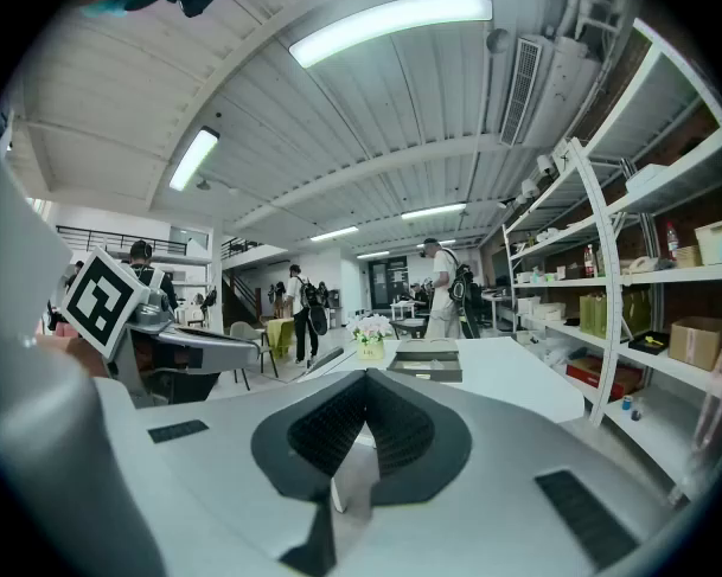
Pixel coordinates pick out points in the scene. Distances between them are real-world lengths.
spatial distance the spot at x=402, y=172 to the spot at x=407, y=191 ... 0.6 m
estimated 3D distance, the spot at x=370, y=148 to the spot at x=513, y=369 ... 2.6 m
range the spot at x=275, y=337 to the spot at x=451, y=184 ... 4.0 m
sensor-to-spot at x=407, y=191 distance ... 3.0 m
